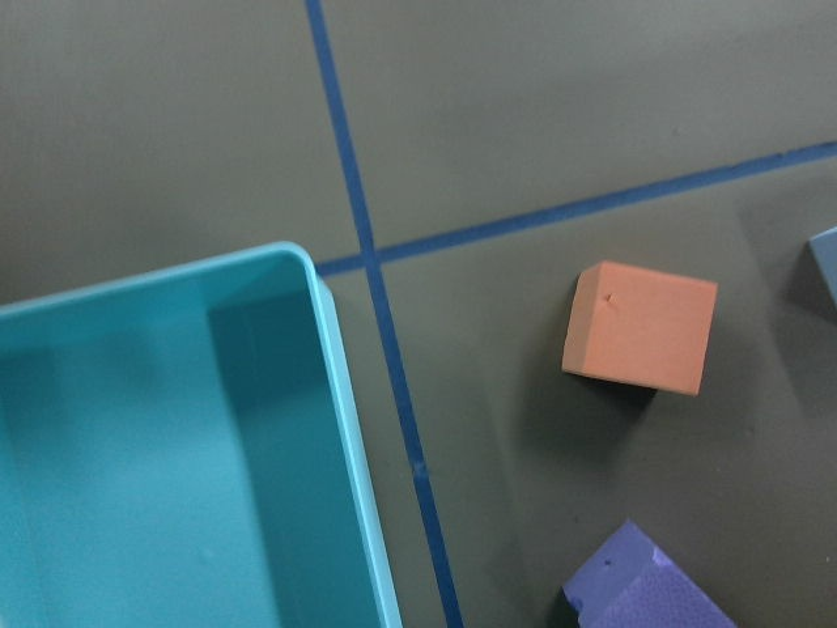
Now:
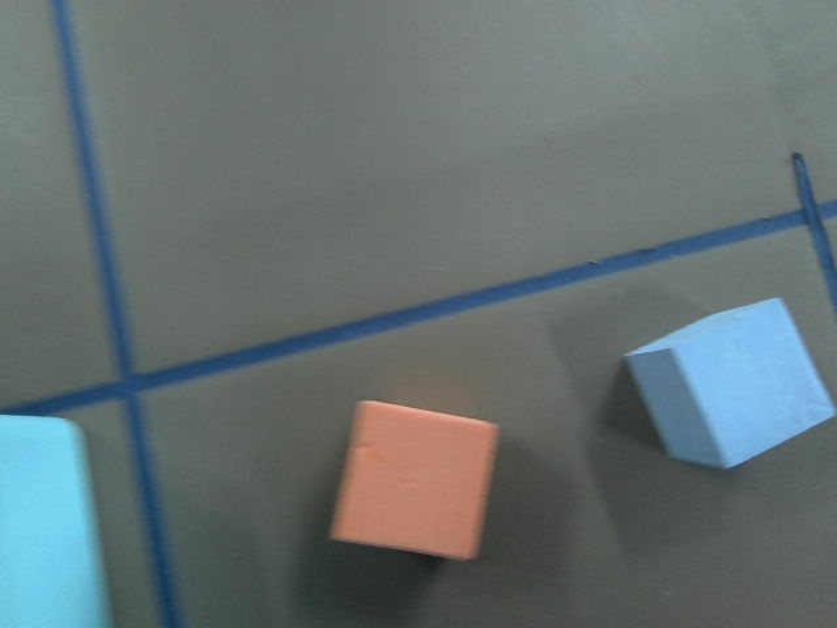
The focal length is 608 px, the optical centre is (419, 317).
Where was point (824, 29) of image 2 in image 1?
out of view
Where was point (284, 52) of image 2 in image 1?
out of view
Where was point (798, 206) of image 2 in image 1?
out of view
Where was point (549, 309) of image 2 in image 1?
[736, 191]
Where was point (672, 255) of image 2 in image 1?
out of view
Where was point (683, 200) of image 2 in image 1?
out of view
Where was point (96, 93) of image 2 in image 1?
out of view
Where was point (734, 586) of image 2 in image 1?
out of view
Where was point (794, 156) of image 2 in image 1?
out of view
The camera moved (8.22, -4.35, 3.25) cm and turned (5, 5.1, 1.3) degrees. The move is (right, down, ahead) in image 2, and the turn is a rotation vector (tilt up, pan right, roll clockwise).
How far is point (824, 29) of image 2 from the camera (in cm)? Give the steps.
Match in image 1: out of view, so can't triangulate
Depth by eye ~ 39.0 cm
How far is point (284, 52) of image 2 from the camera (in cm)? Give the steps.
Match in image 1: out of view, so can't triangulate
Depth by eye ~ 38.1 cm
